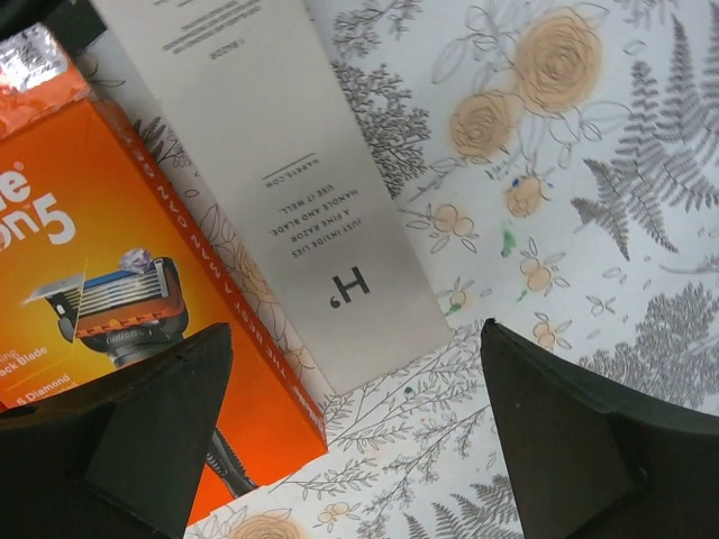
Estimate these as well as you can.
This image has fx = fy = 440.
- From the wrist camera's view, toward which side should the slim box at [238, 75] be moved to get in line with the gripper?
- Right
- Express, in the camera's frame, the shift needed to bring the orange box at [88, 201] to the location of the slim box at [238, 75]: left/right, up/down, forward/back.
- 2.3 inches right, 1.5 inches up, 0.6 inches back
